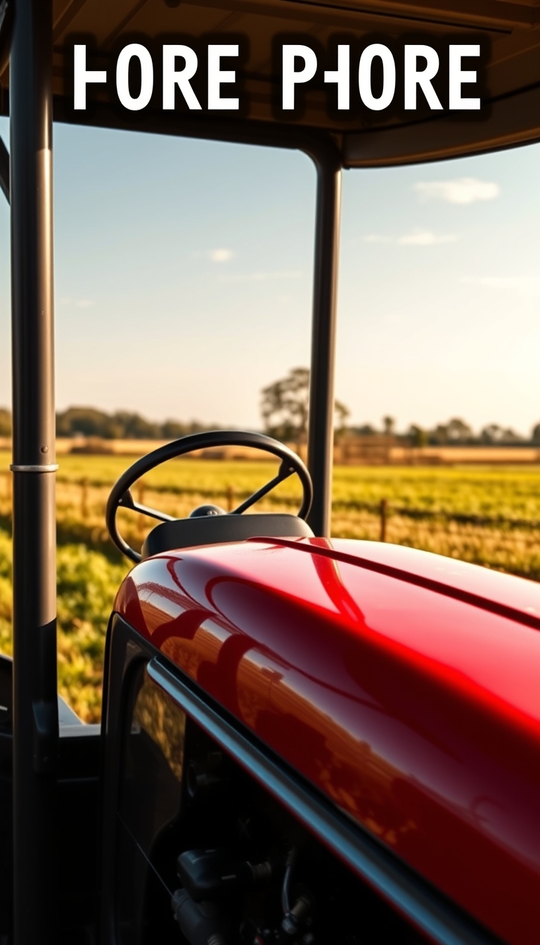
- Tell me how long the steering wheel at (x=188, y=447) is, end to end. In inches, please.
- At full length, the steering wheel at (x=188, y=447) measures close to 15 inches.
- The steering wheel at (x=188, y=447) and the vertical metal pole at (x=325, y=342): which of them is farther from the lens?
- Ranking the steering wheel at (x=188, y=447) and the vertical metal pole at (x=325, y=342) by depth, the farther comes out as the vertical metal pole.
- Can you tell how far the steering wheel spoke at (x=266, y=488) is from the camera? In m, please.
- The range from the camera to the steering wheel spoke at (x=266, y=488) is 3.15 metres.
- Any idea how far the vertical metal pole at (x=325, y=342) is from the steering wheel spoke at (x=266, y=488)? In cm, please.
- Between the vertical metal pole at (x=325, y=342) and the steering wheel spoke at (x=266, y=488), the distance is 46 centimetres.
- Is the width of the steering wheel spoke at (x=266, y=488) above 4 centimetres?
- no
